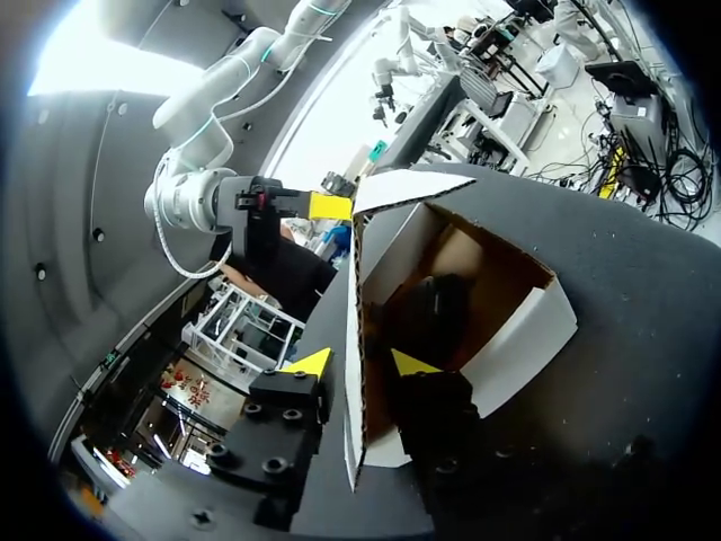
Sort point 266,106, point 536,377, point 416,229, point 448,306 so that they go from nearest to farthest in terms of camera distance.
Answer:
point 536,377 → point 448,306 → point 416,229 → point 266,106

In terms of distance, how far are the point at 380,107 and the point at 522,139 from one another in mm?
1219

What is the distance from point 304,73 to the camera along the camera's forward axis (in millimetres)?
3409

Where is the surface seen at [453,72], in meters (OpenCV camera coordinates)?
(0.678, -1.436, 1.246)

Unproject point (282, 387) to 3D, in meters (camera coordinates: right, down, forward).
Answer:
(-0.029, 0.044, 0.074)

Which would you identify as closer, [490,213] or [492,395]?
[492,395]

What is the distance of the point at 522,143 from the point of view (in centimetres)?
122.1

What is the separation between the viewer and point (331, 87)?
12.316 feet

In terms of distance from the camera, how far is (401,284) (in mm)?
278

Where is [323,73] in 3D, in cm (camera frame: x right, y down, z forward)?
(-75.5, -373.4, 350.0)

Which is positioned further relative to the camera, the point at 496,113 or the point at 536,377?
the point at 496,113

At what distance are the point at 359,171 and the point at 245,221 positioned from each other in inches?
183.46

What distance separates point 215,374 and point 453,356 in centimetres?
364.5

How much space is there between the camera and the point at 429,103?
117.0 centimetres

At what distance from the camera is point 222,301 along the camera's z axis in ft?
10.05

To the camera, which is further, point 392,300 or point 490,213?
point 392,300

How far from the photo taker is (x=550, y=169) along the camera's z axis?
100.4 centimetres

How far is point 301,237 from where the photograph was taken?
517.7cm

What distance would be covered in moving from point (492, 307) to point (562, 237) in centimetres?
6.3

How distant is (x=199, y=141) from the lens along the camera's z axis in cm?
28.1

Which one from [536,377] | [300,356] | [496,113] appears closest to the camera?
[536,377]

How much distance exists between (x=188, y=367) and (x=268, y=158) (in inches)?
158.41

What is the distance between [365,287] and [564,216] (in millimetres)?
222
